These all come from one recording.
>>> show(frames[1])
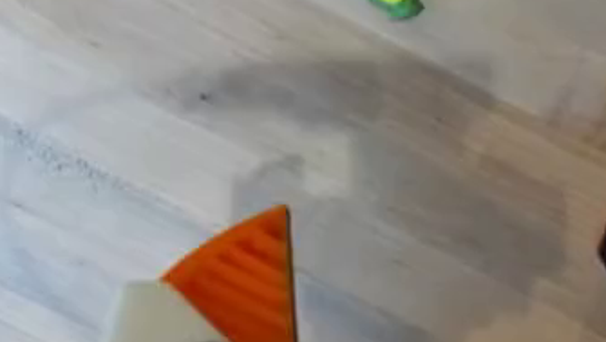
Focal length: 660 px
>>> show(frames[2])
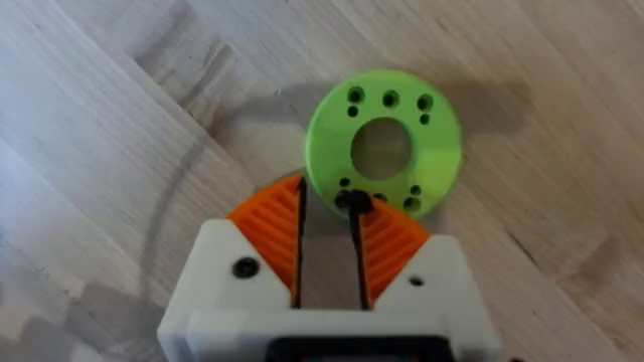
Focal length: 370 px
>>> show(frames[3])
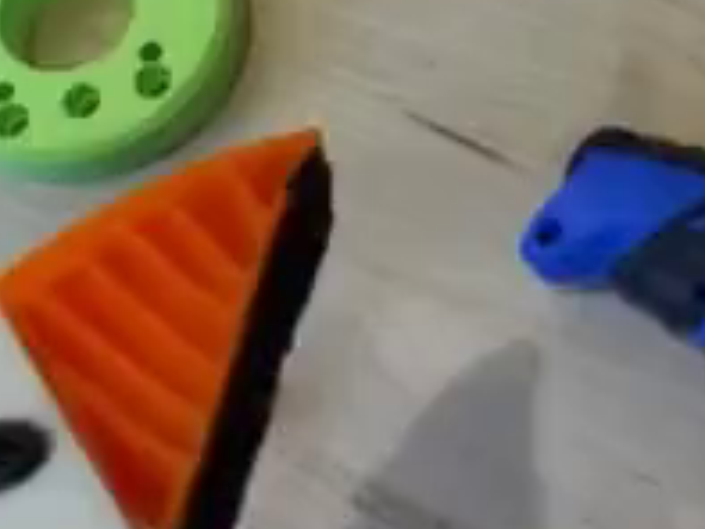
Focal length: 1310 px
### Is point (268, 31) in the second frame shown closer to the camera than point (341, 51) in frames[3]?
yep

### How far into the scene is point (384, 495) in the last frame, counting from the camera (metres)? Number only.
0.340

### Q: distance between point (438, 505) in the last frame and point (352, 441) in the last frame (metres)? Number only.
0.027

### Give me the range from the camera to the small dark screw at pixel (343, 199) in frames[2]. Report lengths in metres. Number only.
0.199

